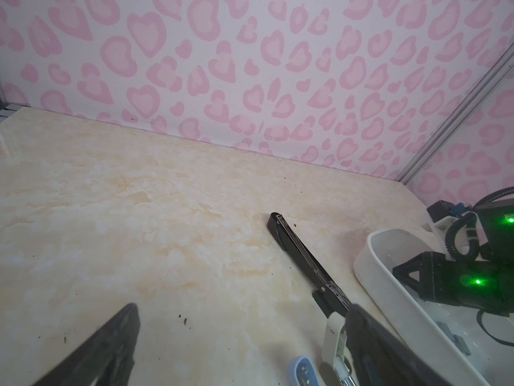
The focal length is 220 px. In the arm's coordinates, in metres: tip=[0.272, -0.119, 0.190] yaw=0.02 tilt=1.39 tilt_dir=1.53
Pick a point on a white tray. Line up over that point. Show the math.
White tray: at (425, 338)
Where the gripper would land: below the picture
Error right in the picture ≈ 0.306 m
Error up in the picture ≈ 0.072 m
Picture right, in the arm's axes = (cos(yaw), sin(yaw)) = (cos(0.02), sin(0.02)) = (1.000, 0.020)
Picture up, in the arm's axes = (-sin(yaw), cos(yaw)) = (-0.020, 1.000)
Move = error right × picture right + error up × picture up = 0.306 × (1.000, 0.020) + 0.072 × (-0.020, 1.000) = (0.305, 0.078) m
New position = tip + move = (0.272, -0.119) + (0.305, 0.078) = (0.577, -0.041) m
Length of the move = √(0.305² + 0.078²) = 0.315 m
Lined up before moving (within 0.02 m)? 0.315 ≥ 0.02, so no
